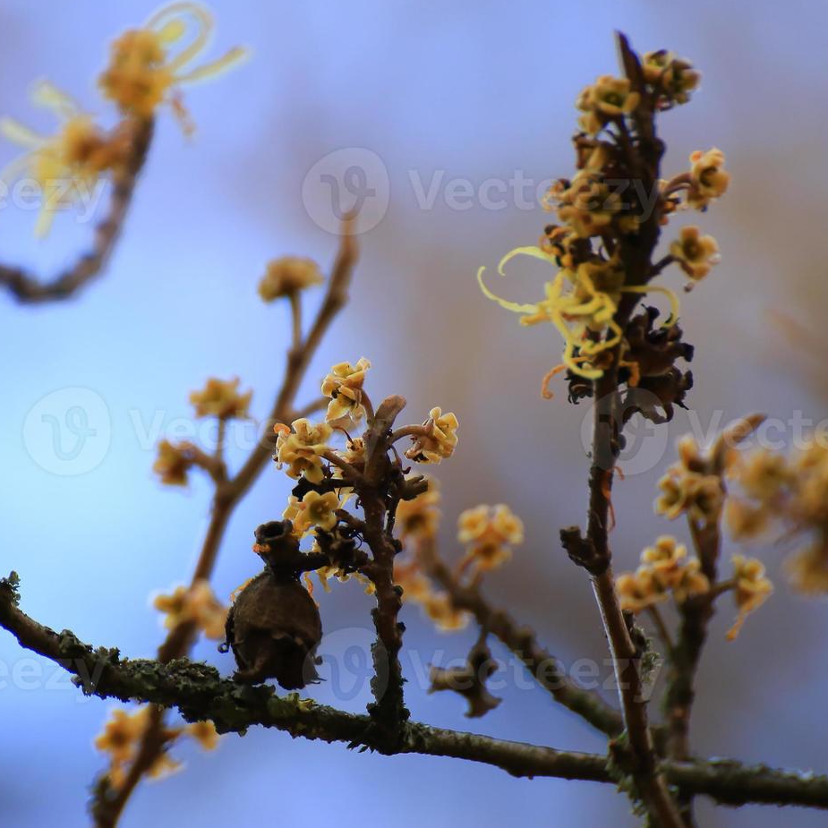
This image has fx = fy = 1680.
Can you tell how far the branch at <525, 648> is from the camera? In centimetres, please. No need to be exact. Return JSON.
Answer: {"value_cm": 20}
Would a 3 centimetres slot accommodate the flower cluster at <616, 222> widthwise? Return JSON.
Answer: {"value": true}
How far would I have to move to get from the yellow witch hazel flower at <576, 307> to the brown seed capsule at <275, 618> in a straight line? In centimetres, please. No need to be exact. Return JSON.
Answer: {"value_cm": 4}
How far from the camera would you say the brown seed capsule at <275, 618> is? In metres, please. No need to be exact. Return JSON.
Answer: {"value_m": 0.16}
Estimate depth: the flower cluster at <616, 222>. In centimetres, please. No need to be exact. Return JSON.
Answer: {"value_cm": 15}
